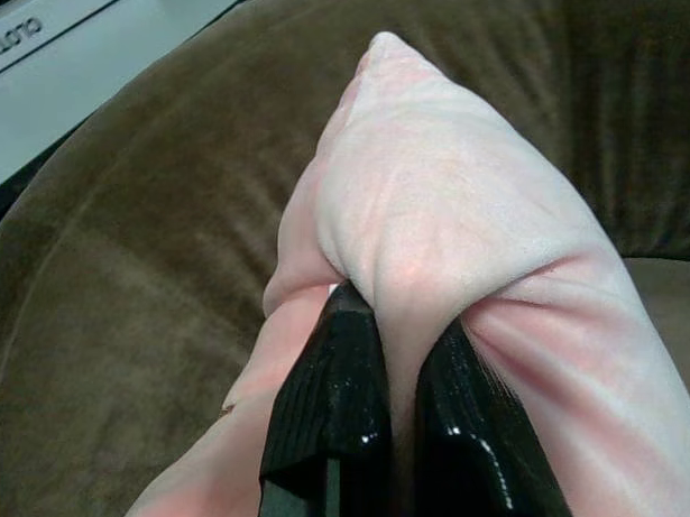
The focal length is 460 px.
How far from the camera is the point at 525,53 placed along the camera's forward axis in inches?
16.04

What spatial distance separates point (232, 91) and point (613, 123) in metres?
0.35

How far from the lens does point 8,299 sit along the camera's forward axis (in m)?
0.30

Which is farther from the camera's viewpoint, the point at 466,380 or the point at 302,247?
the point at 302,247

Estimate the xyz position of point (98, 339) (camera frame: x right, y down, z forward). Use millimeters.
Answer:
(-163, 53, 304)

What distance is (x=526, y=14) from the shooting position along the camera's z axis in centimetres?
40.2

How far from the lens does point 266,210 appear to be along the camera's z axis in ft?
1.23

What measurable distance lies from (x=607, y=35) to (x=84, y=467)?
0.51 m

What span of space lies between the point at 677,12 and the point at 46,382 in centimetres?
54.2

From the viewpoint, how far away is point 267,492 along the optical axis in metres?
0.06

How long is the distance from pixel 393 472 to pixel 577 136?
17.69 inches

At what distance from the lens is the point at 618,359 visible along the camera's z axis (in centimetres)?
9.8

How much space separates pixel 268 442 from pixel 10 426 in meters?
0.28

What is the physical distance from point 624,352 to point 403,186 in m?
0.06

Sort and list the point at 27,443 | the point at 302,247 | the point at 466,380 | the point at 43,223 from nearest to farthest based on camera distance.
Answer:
1. the point at 466,380
2. the point at 302,247
3. the point at 27,443
4. the point at 43,223

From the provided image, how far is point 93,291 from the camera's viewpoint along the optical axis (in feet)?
1.04

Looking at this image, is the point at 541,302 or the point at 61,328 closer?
the point at 541,302

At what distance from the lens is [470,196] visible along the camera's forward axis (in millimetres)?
93

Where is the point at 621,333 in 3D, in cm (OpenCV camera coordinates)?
(6.0, 1.6, 10.0)

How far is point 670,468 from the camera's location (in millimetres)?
89

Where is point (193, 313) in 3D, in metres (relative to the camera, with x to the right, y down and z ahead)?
(-0.113, 0.041, 0.344)

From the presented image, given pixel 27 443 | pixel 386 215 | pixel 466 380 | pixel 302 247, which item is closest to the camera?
pixel 466 380

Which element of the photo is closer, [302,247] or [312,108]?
[302,247]
